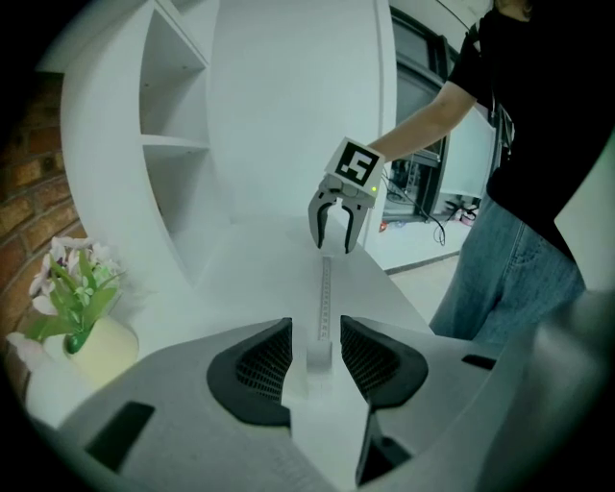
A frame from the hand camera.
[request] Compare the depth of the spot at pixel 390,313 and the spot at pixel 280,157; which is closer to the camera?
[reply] The spot at pixel 390,313
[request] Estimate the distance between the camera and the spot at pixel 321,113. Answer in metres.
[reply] 0.550 metres
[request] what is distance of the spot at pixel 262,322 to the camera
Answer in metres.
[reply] 0.181 metres
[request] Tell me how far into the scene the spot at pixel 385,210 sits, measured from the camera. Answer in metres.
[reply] 1.273 metres
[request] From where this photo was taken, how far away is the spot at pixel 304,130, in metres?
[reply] 0.579 metres
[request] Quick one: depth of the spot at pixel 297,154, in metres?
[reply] 0.635 metres
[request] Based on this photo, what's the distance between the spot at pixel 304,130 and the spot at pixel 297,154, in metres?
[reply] 0.121 metres
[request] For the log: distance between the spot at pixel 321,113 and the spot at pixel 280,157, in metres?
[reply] 0.294 metres
